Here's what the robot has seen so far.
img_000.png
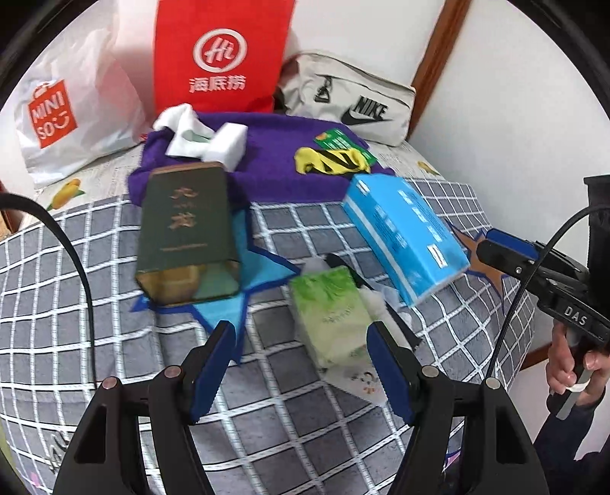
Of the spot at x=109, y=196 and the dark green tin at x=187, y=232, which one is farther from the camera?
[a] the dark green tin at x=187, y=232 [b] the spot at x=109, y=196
b
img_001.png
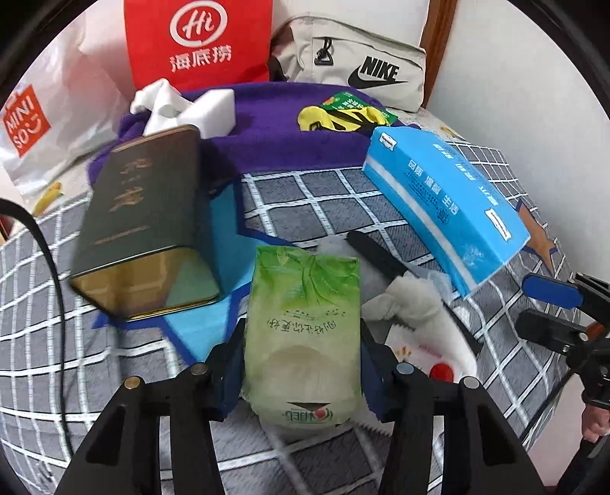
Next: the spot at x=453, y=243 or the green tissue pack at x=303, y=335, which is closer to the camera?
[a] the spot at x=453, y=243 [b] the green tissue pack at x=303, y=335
b
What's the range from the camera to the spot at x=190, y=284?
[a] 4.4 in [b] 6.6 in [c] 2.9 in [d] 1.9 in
a
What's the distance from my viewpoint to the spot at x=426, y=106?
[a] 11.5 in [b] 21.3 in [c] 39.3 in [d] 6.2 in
b
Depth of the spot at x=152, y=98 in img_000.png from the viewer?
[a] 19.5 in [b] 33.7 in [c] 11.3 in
c
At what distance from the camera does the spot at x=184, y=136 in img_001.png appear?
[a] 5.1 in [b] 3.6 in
a
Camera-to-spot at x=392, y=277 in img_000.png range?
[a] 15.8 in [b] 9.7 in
b
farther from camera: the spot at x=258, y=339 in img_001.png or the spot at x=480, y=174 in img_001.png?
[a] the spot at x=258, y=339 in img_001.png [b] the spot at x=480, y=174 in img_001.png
b
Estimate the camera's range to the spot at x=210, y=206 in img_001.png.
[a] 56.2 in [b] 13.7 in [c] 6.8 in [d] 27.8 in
c
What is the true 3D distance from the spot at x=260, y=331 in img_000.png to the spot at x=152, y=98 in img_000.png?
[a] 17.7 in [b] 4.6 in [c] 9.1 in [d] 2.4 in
a
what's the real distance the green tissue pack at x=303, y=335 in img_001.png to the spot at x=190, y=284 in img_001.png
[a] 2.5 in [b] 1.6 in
a
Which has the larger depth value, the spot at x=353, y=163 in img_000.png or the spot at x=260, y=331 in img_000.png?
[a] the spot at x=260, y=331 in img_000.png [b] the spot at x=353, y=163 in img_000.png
b
